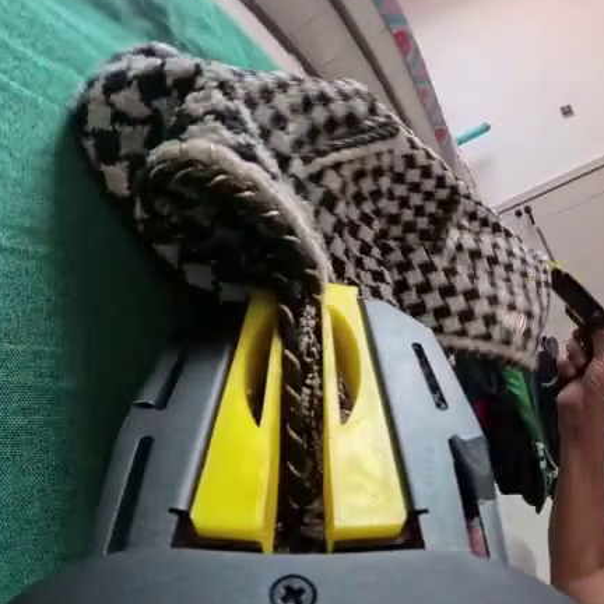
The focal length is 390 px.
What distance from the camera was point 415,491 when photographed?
0.068 meters

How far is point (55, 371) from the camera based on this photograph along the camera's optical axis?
151mm

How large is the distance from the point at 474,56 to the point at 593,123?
1.149 metres

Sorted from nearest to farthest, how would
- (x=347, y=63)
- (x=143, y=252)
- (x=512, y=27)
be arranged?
(x=143, y=252) → (x=347, y=63) → (x=512, y=27)

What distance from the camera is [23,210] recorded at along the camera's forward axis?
0.524 feet

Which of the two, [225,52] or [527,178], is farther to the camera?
[527,178]

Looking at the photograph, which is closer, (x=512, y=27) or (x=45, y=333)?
(x=45, y=333)

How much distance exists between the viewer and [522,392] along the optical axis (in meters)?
0.921

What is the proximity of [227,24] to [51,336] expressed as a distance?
52.0 cm

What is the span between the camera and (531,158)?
2625 mm

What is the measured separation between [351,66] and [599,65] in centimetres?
246.3

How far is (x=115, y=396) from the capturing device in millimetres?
173

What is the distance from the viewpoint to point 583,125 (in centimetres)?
240.2

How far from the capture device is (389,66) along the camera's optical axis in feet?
5.189

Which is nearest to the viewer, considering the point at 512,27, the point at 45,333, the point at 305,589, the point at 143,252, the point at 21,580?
the point at 305,589

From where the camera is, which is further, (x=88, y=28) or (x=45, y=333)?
(x=88, y=28)

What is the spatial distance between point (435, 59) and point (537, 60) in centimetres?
89.0

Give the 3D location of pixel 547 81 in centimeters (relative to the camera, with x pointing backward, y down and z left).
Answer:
(-251.9, -176.8, -197.5)

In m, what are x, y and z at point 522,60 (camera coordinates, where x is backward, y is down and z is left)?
(-2.605, -1.993, -1.822)

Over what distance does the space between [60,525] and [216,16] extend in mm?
578

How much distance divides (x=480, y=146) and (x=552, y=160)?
590 millimetres

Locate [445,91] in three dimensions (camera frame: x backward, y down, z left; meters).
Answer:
(-2.940, -1.780, -1.213)

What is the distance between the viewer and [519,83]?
2632mm
